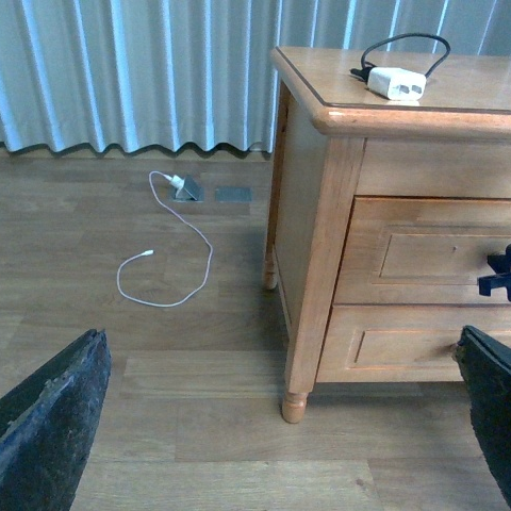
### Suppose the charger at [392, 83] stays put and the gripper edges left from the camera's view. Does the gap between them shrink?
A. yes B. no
B. no

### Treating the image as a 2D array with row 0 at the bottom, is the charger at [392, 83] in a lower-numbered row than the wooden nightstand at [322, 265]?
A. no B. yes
A. no

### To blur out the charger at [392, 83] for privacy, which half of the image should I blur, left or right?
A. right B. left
A. right

